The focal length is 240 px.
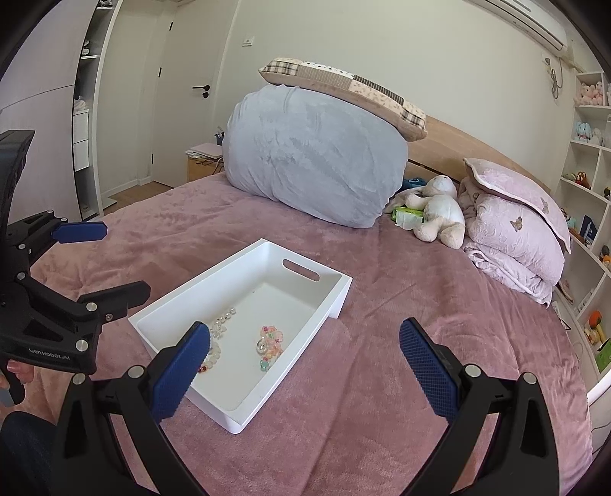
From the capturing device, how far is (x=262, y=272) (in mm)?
463

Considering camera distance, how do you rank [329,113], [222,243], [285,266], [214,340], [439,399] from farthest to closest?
1. [329,113]
2. [222,243]
3. [285,266]
4. [214,340]
5. [439,399]

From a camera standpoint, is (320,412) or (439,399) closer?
(439,399)

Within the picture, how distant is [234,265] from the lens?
368 mm

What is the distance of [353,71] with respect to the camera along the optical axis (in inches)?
42.71

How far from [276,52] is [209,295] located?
1.661 m

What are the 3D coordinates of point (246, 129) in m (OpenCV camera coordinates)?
(-0.179, -0.380, 0.627)

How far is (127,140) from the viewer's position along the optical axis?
159.1 cm

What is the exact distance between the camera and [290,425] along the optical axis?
24.0 centimetres

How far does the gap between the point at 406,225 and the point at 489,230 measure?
34.0cm

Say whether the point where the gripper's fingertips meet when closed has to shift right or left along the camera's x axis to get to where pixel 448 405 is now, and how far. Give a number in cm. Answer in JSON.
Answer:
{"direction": "right", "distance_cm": 5.1}

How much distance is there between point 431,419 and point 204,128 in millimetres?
2129

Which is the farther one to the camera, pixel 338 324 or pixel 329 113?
pixel 329 113

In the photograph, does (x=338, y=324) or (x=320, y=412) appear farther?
(x=338, y=324)

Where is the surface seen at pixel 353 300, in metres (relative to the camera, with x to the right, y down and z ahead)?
(0.100, 0.095, 0.471)

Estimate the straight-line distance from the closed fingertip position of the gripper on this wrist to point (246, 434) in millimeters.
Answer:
218

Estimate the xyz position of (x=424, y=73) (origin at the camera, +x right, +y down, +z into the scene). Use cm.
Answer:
(69.6, -105.7, 93.2)

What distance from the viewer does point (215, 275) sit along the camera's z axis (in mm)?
333

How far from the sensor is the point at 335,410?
0.877 ft

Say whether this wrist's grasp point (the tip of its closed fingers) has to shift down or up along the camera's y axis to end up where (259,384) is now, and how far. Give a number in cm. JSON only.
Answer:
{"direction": "down", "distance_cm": 8.9}

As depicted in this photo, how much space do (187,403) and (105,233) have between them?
0.744 ft

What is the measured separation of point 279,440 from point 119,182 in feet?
8.425

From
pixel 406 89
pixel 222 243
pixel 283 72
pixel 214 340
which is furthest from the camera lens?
pixel 406 89

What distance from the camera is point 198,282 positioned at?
304 mm

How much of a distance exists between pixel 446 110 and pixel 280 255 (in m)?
1.325

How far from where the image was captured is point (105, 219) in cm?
44.0

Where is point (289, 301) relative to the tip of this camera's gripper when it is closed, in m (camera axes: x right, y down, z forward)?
(-0.032, 0.056, 0.319)
